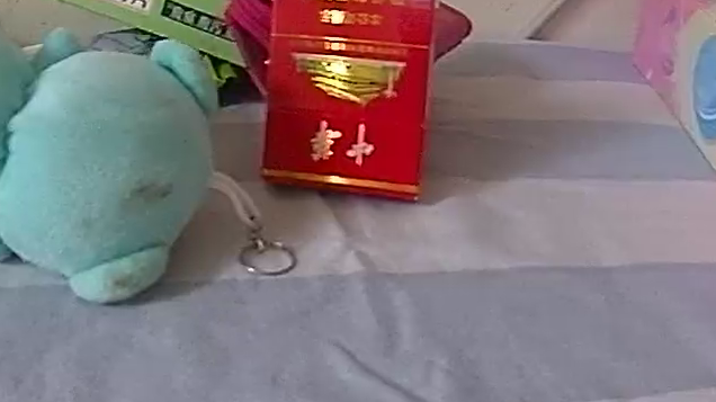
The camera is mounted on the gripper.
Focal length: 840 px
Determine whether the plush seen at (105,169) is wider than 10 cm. Nope
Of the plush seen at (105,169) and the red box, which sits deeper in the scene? The red box
